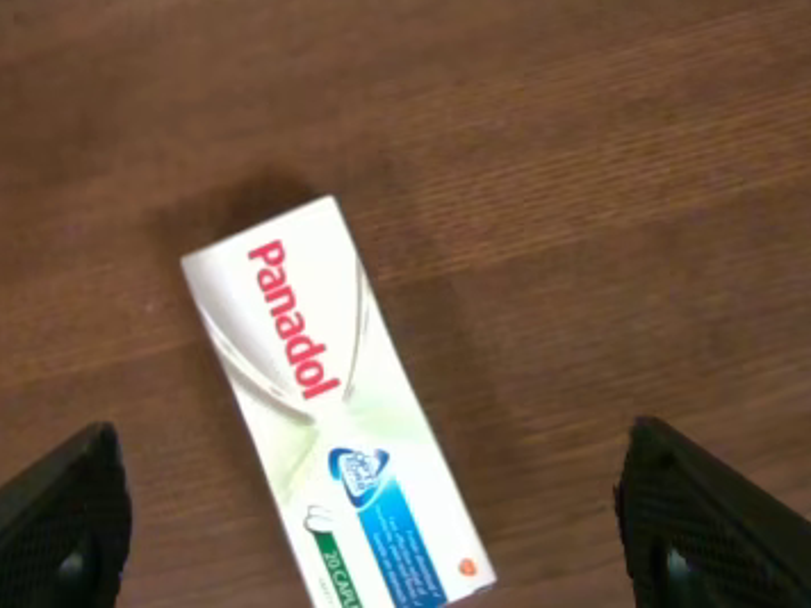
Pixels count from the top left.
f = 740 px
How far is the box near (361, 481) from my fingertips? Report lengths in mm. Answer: 127 millimetres
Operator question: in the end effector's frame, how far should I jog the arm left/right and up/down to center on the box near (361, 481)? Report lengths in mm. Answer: left 5 millimetres / down 94 millimetres
